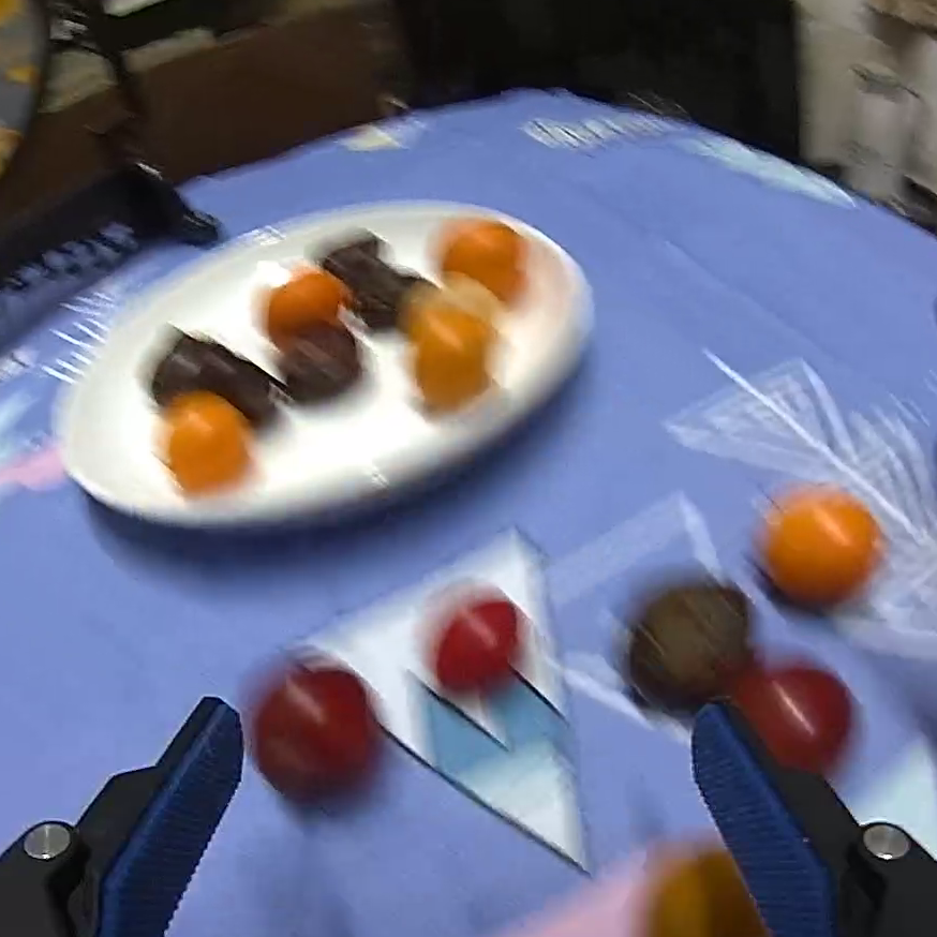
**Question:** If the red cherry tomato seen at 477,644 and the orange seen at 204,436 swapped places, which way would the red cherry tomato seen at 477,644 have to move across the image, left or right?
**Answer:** Left.

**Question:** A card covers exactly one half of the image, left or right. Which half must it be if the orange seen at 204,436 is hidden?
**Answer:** Left.

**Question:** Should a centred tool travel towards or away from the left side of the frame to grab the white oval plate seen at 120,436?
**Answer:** Towards.

